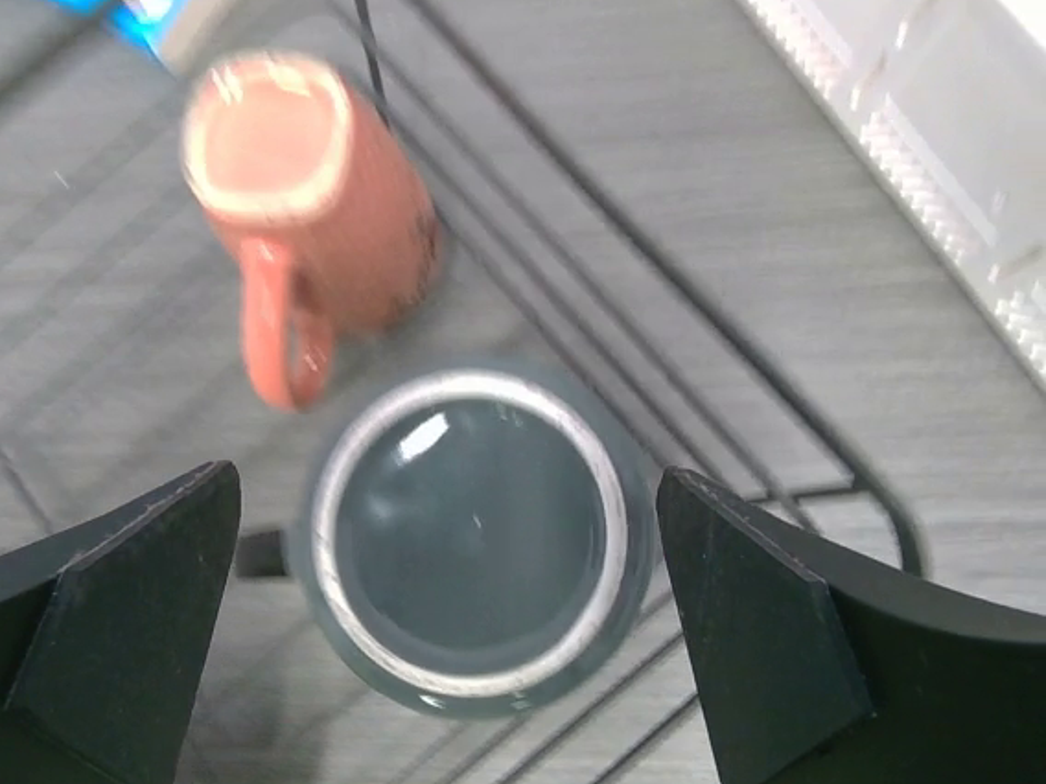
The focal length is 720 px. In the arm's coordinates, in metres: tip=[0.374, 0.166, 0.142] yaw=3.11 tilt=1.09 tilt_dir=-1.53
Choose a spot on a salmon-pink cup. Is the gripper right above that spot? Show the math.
Salmon-pink cup: at (302, 183)
Going straight down, the gripper lands at: (456, 491)
Gap right in the picture ≈ -0.038 m
Gap up in the picture ≈ 0.076 m
Picture right, in the arm's axes = (cos(yaw), sin(yaw)) = (cos(3.11), sin(3.11)) = (-1.000, 0.032)
Picture up, in the arm's axes = (-sin(yaw), cos(yaw)) = (-0.032, -1.000)
Move = gap right × picture right + gap up × picture up = -0.038 × (-1.000, 0.032) + 0.076 × (-0.032, -1.000) = (0.036, -0.077) m
New position = tip + move = (0.374, 0.166) + (0.036, -0.077) = (0.410, 0.089) m
Distance to move = √(0.036² + (-0.077)²) = 0.085 m
Lined up (within 0.02 m)? 0.085 ≥ 0.02, so no
